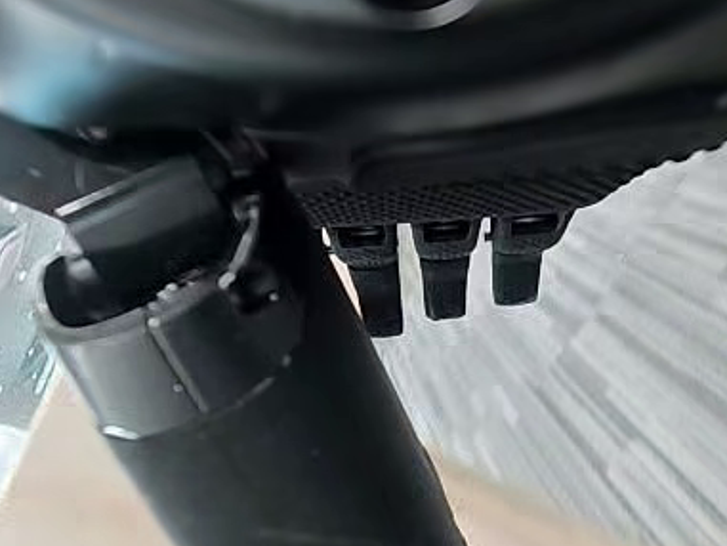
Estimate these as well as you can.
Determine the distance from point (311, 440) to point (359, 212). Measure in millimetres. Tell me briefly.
Straight-line distance, point (311, 440) to point (359, 212): 29 millimeters.
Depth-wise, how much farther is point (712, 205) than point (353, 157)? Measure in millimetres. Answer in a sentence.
Measured from the camera, point (712, 205) sits behind point (353, 157) by 1008 millimeters.
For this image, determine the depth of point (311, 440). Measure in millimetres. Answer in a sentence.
From the viewpoint of this photo, point (311, 440) is 61 millimeters away.
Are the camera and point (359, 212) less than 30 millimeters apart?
no
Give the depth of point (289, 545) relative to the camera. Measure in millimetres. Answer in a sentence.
Point (289, 545) appears at a camera distance of 62 millimeters.
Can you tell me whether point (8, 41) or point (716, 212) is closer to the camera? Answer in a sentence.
Out of point (8, 41) and point (716, 212), closest to the camera is point (8, 41).
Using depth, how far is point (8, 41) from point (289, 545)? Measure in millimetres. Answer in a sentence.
The 3D distance between point (8, 41) and point (289, 545) comes to 53 millimeters.
